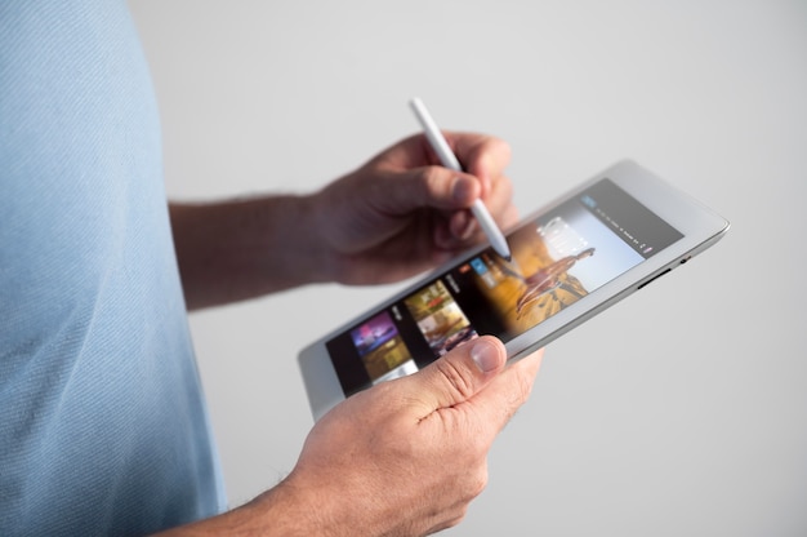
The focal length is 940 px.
Question: farther from camera: the spot at (783, 209) or the tablet?
Answer: The spot at (783, 209)

Question: how far away is the stylus seen at (456, 167) from the camera in this shot
Answer: Around 52 centimeters

Question: What is the depth value of the spot at (213, 156)?
Answer: Around 74 centimeters

Question: Depth-wise, the spot at (179, 119) or the spot at (88, 30): which comes first?
Answer: The spot at (88, 30)

Question: Estimate the real-world distance between the stylus seen at (456, 167) and the tablet seen at (522, 288).
Answer: Around 9 centimeters

Question: Report the point-to-point distance between the spot at (88, 30) and the spot at (179, 119).
Answer: Around 36 centimeters

Question: What is the Euclidean distance between the spot at (783, 209) and the spot at (213, 156)?
Answer: Around 42 centimeters

